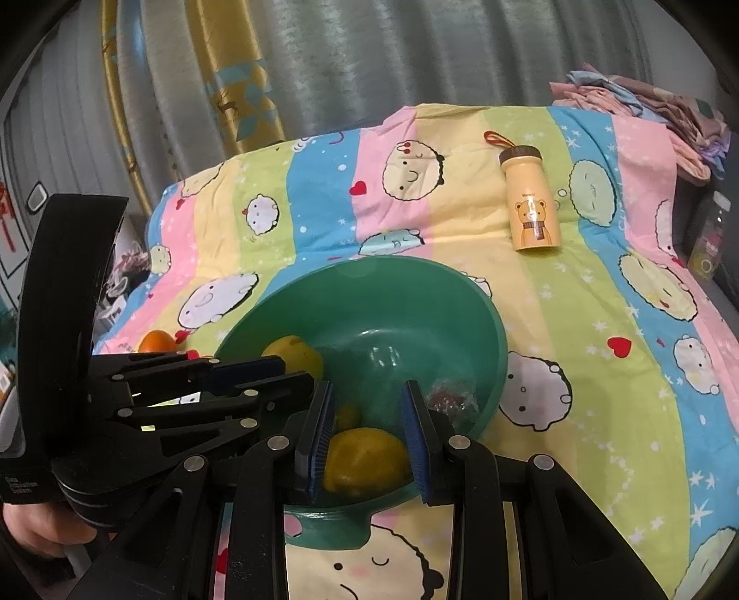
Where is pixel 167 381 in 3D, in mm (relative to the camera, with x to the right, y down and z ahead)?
(-110, 36, 126)

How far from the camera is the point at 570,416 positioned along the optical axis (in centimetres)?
16.2

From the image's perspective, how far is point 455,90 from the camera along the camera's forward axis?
0.630m

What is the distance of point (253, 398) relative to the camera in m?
0.117

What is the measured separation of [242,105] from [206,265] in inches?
23.42

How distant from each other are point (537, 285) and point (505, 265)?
5.2 centimetres

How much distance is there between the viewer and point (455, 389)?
181 mm

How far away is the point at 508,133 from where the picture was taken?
0.327 meters

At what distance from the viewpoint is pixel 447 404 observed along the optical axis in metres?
0.176

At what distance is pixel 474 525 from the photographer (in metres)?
0.046

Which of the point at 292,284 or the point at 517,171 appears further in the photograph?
the point at 517,171

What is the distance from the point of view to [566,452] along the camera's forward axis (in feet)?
0.471

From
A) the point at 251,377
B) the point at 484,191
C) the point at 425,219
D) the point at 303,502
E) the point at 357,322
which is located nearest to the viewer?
the point at 303,502

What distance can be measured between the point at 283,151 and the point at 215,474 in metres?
0.535

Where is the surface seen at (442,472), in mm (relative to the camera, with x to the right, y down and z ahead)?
(21, 44, 69)

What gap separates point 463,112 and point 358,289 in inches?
13.43

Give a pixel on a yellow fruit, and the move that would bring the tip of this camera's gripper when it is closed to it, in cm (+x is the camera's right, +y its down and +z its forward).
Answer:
(365, 462), offset (-0.2, 4.3, 1.0)

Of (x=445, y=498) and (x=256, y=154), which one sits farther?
(x=256, y=154)
